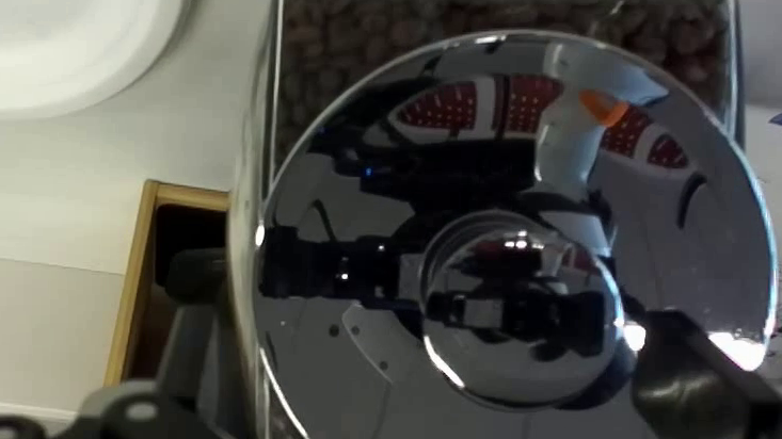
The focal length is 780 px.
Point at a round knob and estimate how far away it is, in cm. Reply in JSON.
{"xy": [520, 301], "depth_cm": 18.5}
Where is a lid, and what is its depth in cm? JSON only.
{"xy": [514, 201], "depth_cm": 19.3}
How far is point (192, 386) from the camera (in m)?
0.126
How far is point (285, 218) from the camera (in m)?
0.193
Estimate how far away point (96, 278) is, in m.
0.547
